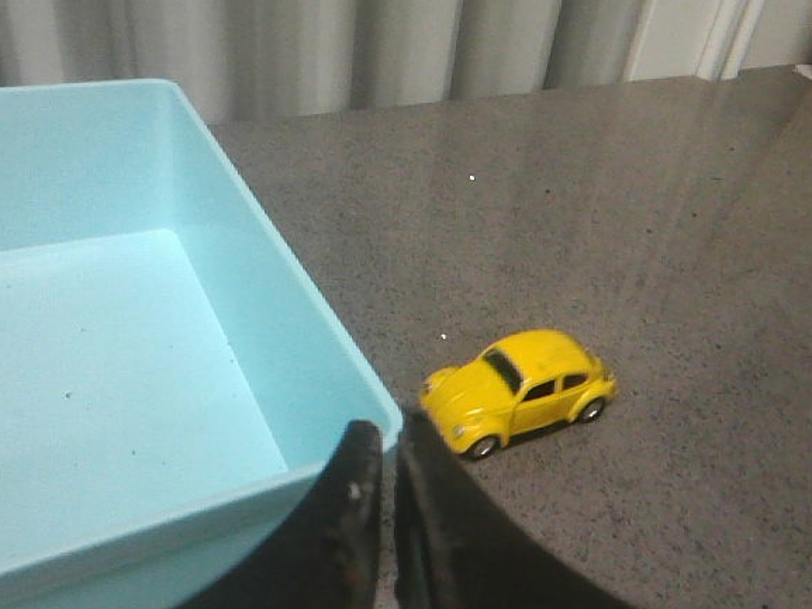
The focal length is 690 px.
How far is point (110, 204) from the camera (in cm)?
43.5
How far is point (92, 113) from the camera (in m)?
0.40
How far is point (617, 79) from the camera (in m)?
0.84
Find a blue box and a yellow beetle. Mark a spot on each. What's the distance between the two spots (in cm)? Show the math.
Blue box: at (151, 381), depth ~ 35.3 cm
Yellow beetle: at (535, 379), depth ~ 33.6 cm
Gap in the image plane ~ 19.1 cm
Depth gap = 35.3 - 33.6 = 1.7 cm
Distance = sqrt(gap in the image plane**2 + depth gap**2) = sqrt(19.1**2 + 1.7**2) = 19.2 cm
